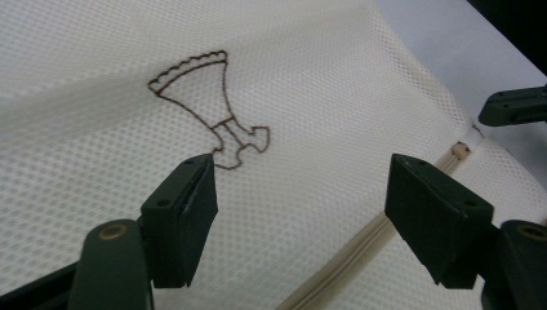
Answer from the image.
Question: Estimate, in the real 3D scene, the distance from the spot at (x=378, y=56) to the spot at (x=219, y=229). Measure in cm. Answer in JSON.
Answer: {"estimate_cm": 21.8}

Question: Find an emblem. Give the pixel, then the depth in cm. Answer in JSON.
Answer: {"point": [205, 102], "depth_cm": 17.9}

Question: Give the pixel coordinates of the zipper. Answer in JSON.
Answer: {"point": [361, 238]}

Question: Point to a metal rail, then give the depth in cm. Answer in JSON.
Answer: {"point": null, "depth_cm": null}

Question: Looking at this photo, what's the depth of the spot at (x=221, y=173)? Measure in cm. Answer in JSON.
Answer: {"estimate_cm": 16.3}

